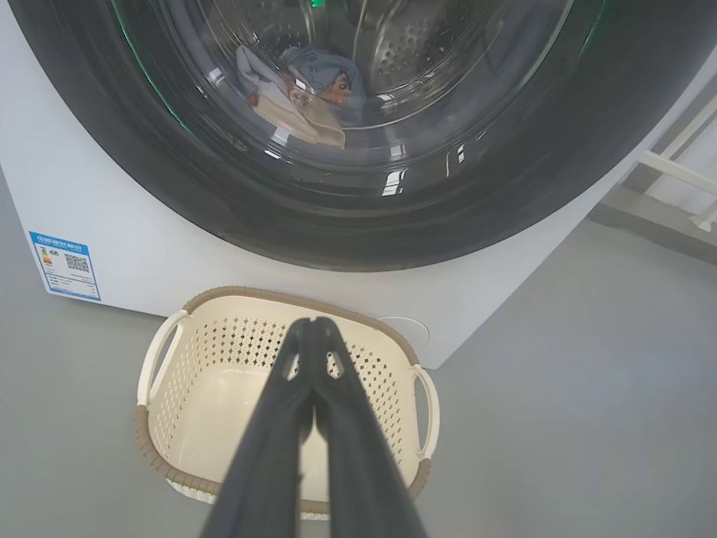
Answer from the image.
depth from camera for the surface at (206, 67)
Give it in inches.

Approximately 11.5 in.

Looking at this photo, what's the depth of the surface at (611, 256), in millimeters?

Looks like 1141 mm.

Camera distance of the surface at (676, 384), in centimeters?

Looks like 81.1 cm.

